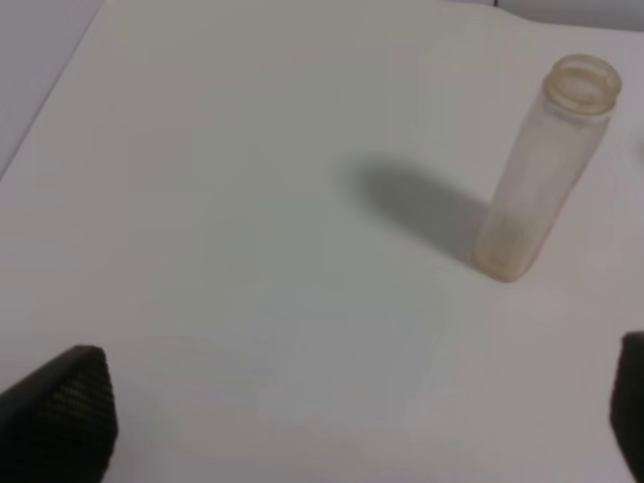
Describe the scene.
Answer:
A clear, open-topped container stands on a plain, pale surface and casts a soft shadow to its left. Dark gripper tips show at the lower left and right edges. The rest of the surface is mostly empty.
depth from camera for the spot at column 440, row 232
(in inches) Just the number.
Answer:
15.7
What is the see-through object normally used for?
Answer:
Holding liquids or other contents
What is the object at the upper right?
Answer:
A clear, open-topped bottle or jar
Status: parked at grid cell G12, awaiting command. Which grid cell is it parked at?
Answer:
It is parked at grid cell G12.
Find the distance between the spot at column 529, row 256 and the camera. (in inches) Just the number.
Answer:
14.4
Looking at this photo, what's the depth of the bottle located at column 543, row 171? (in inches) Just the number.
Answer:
12.5
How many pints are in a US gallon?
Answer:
There are 8 US pints in a US gallon.
